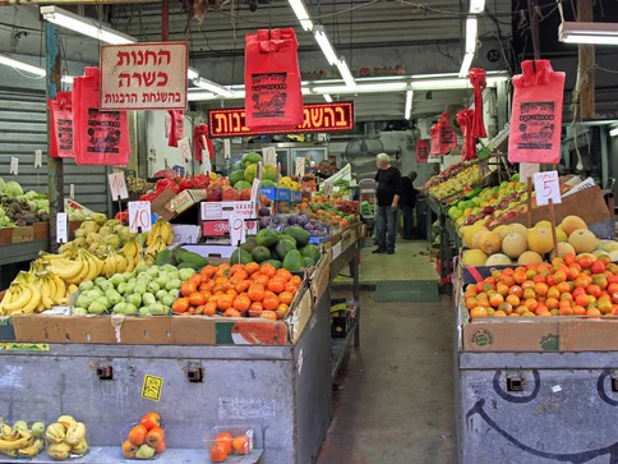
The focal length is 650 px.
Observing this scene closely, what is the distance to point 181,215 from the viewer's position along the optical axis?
234 inches

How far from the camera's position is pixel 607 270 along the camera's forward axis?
12.9ft

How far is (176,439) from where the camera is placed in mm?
3628

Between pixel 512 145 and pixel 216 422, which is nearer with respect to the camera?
pixel 216 422

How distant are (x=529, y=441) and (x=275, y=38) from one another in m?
4.28

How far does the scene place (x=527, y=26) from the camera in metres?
10.1

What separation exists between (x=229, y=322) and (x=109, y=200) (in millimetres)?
9823

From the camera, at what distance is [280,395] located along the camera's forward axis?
3.50 meters

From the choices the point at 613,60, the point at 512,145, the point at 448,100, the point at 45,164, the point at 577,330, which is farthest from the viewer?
the point at 448,100

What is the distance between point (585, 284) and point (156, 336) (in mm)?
2443

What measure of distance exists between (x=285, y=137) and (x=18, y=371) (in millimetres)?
17332

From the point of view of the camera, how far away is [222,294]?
151 inches

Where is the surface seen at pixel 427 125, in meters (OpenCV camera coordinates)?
(4.08, -3.66, 22.19)

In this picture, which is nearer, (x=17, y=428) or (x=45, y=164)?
(x=17, y=428)

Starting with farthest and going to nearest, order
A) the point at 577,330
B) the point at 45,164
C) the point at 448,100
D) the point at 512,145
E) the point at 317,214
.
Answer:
the point at 448,100 → the point at 45,164 → the point at 317,214 → the point at 512,145 → the point at 577,330

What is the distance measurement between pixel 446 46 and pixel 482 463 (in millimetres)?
10185

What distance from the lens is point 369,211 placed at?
16.6m

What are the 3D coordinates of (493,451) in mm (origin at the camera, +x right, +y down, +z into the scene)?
(954, 1136, 3308)

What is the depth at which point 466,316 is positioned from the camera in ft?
11.6

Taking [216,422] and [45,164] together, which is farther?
[45,164]

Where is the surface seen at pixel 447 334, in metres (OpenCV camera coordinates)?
(1.63, 1.20, 7.54)

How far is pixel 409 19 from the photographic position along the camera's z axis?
1138 centimetres

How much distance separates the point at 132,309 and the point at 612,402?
2.64 meters
